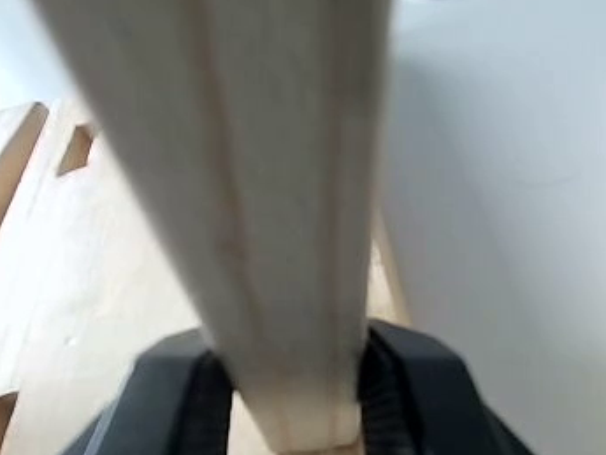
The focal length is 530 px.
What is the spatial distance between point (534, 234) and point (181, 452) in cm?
12.7

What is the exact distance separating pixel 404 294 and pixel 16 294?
13.1 cm

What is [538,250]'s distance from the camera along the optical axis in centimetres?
15.1

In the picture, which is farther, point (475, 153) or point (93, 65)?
point (475, 153)

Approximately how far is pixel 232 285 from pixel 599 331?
10.6 cm

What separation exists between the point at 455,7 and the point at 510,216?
13.4 cm

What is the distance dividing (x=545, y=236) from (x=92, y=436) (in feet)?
0.438

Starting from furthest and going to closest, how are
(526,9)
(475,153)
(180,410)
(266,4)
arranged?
1. (526,9)
2. (475,153)
3. (180,410)
4. (266,4)

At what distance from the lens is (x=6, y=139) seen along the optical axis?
27.0 cm

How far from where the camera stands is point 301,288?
0.207 ft

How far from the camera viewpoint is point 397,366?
2.81 inches

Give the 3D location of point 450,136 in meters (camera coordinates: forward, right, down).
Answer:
(0.194, 0.051, -0.030)

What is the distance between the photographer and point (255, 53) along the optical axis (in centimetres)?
4.4

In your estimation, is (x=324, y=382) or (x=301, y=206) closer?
(x=301, y=206)

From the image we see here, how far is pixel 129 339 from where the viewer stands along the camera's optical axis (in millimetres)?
146

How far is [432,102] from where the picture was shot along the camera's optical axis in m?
0.212

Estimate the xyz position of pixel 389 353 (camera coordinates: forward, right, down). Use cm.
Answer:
(7.5, 1.2, 1.8)

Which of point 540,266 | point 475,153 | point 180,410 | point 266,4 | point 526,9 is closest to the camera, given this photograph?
point 266,4

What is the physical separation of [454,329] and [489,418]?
0.078 metres

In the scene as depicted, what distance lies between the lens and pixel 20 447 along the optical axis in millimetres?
131

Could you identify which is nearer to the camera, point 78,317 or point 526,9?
point 78,317

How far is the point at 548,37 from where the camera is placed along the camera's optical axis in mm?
220

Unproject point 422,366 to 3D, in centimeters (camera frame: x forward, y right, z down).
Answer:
(7.1, 1.6, 1.9)
